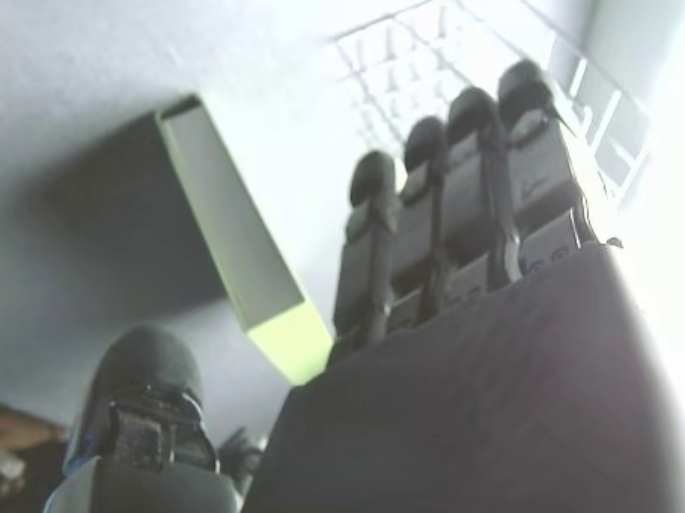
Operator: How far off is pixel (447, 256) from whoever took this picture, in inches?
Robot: About 3.7 in.
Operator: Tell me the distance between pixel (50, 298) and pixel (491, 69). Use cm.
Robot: About 33.9 cm.
